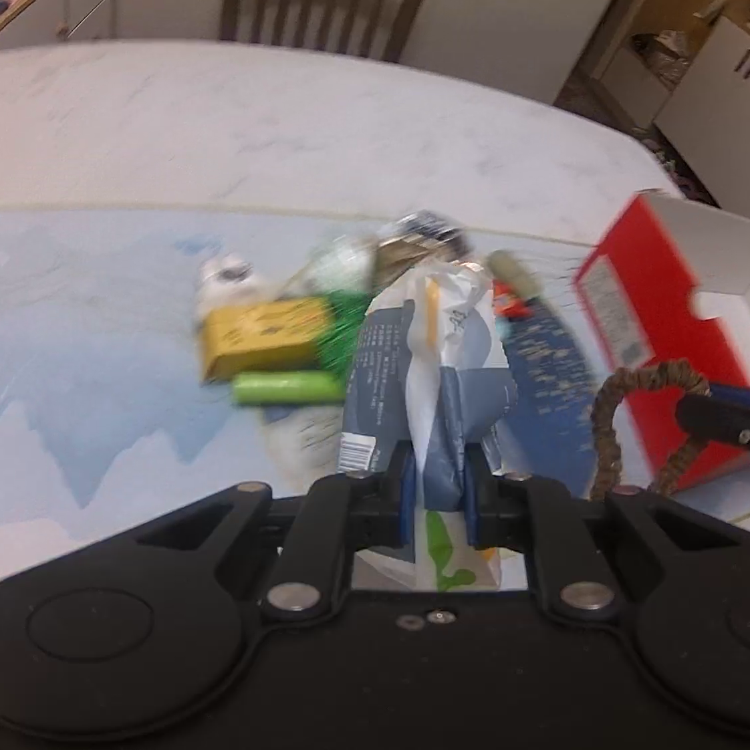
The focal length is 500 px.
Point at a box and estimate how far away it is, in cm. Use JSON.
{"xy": [277, 335], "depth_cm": 26.3}
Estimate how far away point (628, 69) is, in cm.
254.2
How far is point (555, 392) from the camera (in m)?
0.349
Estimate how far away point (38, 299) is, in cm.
24.8
